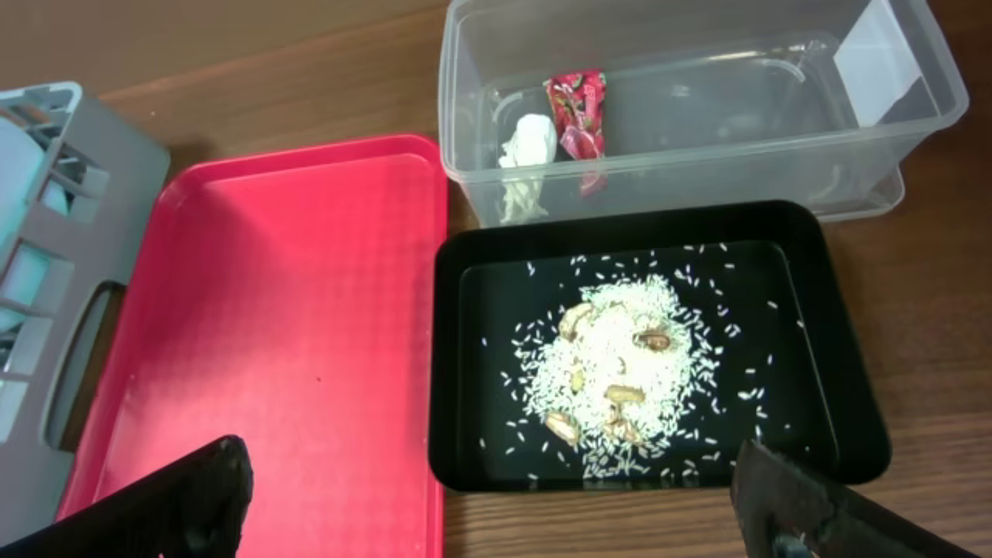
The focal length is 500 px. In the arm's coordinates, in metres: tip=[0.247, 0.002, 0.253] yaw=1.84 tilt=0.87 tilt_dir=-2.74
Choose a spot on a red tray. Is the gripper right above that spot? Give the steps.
Red tray: pixel (270, 351)
Going straight down, the gripper lands at: (554, 497)
Error right in the picture ≈ -0.229 m
Error up in the picture ≈ 0.111 m
Picture right, in the arm's axes = (cos(yaw), sin(yaw)) = (cos(1.84), sin(1.84)) = (-0.266, 0.964)
Picture up, in the arm's axes = (-sin(yaw), cos(yaw)) = (-0.964, -0.266)
Move = error right × picture right + error up × picture up = -0.229 × (-0.266, 0.964) + 0.111 × (-0.964, -0.266) = (-0.046, -0.250) m
Target = tip + move = (0.247, 0.002) + (-0.046, -0.250) = (0.201, -0.248) m
Distance to move = √((-0.046)² + (-0.250)²) = 0.254 m
Lined up (within 0.02 m)? 0.254 ≥ 0.02, so no
